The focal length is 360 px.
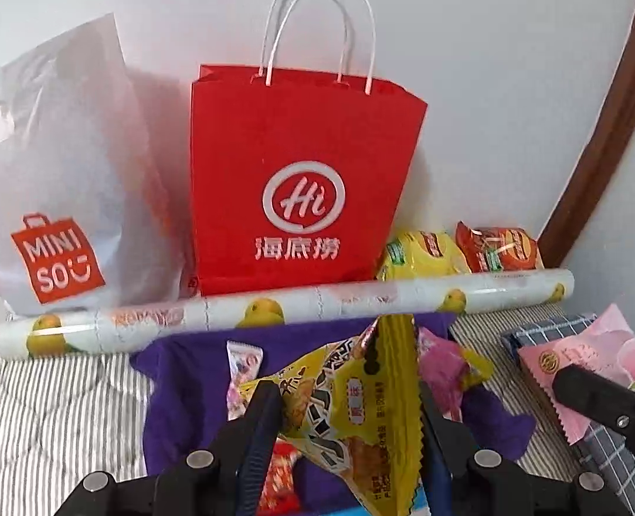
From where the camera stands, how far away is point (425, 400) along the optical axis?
0.09m

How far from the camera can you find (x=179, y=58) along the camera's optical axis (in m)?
0.33

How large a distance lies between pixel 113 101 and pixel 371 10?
29.3cm

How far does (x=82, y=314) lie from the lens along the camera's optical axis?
0.32 metres

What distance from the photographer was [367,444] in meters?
0.09

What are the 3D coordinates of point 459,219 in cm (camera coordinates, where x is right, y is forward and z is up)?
(25.0, 60.3, 7.2)

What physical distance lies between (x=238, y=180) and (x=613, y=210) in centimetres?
68.5

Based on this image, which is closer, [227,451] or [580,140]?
[227,451]

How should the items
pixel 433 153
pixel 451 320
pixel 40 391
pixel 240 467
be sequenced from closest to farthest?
pixel 240 467
pixel 40 391
pixel 451 320
pixel 433 153

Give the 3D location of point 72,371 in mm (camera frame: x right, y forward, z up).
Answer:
(-278, 323, -117)

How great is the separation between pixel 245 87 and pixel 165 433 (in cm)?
29.9

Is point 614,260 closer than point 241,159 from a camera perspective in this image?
No

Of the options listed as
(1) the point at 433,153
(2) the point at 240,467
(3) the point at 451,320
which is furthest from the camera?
(1) the point at 433,153

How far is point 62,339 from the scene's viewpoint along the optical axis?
1.006 ft

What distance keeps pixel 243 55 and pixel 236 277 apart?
257 mm

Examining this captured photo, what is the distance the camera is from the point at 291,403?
0.10 m

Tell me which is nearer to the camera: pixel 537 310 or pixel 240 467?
pixel 240 467

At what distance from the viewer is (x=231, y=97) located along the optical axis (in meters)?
0.28

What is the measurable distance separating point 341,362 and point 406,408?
2.4 centimetres

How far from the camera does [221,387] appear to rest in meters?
0.34

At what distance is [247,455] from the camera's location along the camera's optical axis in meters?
0.08

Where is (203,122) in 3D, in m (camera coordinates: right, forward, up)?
(-0.100, 0.290, 0.120)

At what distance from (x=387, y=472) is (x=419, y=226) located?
1.758ft
